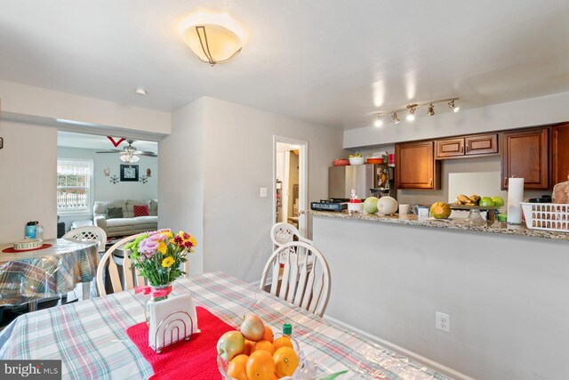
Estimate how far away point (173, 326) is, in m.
1.006
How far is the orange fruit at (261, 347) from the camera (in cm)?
73.3
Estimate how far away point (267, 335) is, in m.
0.826
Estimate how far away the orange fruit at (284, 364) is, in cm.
68.4
